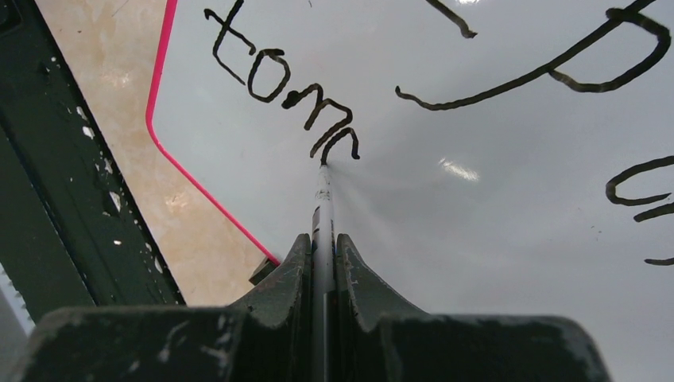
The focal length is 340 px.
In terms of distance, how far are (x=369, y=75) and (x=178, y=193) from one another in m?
0.214

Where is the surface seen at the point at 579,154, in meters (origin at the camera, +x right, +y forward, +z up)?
(0.089, 0.126, 0.014)

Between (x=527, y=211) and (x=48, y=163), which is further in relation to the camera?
(x=48, y=163)

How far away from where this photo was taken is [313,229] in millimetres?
143

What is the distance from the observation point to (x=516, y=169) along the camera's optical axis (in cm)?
14.1

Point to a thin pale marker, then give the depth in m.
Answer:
(321, 202), 0.159 m

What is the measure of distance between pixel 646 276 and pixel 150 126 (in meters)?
0.294

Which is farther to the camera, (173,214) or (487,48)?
(173,214)

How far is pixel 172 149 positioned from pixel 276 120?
105 mm

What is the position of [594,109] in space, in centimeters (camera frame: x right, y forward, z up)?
(8.7, 11.6, 2.9)

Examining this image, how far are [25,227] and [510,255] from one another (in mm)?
364

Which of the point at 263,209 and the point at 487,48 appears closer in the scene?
the point at 487,48

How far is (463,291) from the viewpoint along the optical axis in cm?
19.6

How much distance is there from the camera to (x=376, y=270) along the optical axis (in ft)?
0.724

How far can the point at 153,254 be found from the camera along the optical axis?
11.64 inches

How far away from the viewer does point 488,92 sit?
12.9 cm

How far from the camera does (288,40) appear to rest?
0.158 meters

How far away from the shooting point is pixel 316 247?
0.117 metres
